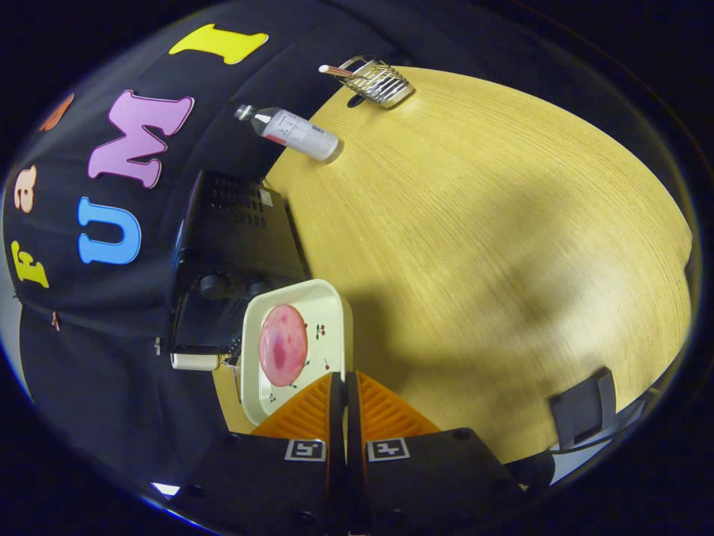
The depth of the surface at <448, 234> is 0.224 meters.
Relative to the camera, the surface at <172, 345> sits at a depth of 0.343 meters.
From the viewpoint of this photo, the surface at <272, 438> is 0.061 meters away.
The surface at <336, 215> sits 0.357 meters from the camera.
